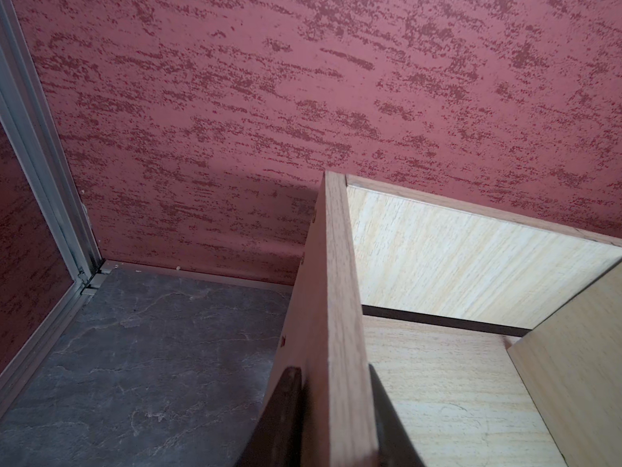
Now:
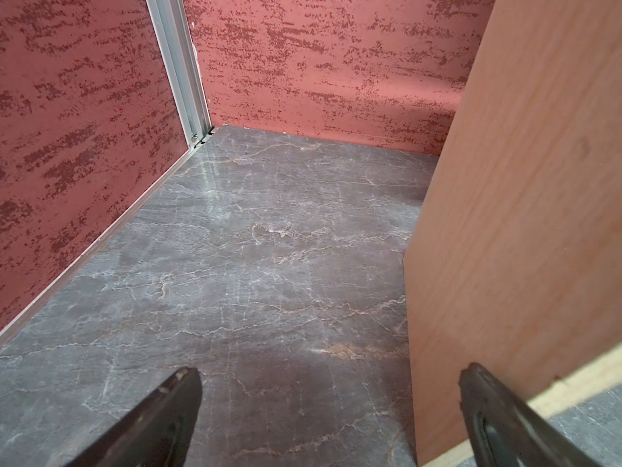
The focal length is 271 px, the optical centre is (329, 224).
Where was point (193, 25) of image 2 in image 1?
[83, 192]
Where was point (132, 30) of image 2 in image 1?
[12, 219]
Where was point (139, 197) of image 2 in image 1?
[10, 361]
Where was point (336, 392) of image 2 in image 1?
out of view
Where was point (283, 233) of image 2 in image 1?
[160, 417]
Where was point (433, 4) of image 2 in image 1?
[296, 207]
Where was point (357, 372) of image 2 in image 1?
out of view
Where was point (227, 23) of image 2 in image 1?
[120, 195]
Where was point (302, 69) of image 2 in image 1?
[194, 229]
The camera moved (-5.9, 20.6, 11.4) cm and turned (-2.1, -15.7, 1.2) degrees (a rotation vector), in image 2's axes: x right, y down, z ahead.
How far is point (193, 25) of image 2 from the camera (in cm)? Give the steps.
Match in image 1: (83, 192)
Lens distortion: small, but non-square pixels can throw off triangulation
Estimated depth ~ 38.2 cm
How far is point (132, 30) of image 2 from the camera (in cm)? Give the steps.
Match in image 1: (12, 219)
Lens distortion: small, but non-square pixels can throw off triangulation
Estimated depth ~ 32.7 cm
